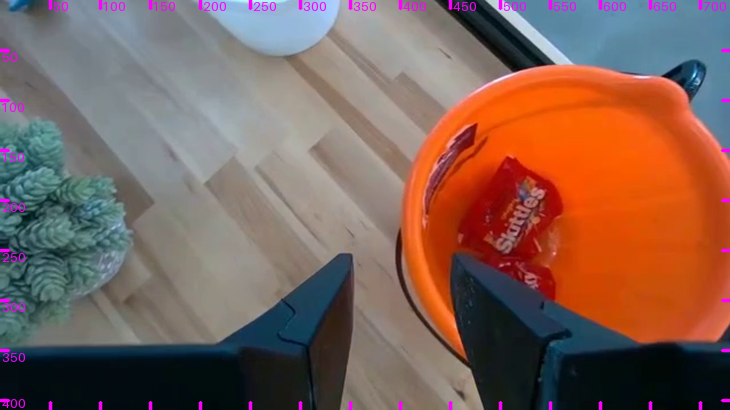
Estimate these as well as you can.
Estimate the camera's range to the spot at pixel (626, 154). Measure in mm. ~219mm.
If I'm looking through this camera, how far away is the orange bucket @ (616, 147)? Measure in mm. ~220mm.
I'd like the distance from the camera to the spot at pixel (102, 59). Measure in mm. ~358mm.
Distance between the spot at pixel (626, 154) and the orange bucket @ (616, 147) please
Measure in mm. ~7mm.
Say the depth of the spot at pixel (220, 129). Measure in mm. ~342mm.
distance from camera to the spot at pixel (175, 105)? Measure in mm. ~348mm.
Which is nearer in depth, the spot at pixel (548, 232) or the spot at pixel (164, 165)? The spot at pixel (548, 232).
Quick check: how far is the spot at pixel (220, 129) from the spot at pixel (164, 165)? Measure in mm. ~62mm.
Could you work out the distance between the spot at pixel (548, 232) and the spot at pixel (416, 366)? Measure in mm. ~153mm.
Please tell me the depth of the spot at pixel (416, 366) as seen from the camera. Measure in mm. ~306mm.
